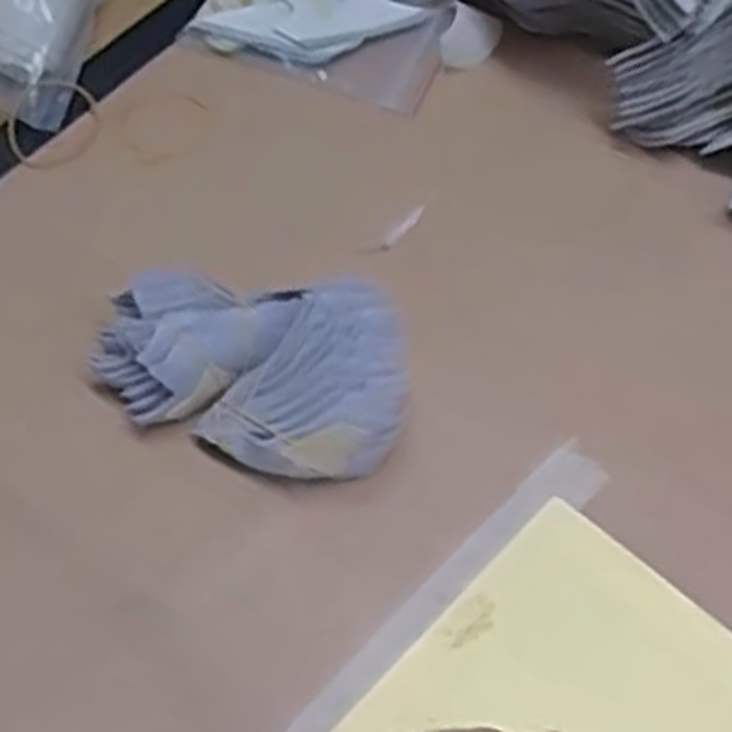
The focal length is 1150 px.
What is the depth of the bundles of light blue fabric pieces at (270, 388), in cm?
45.9
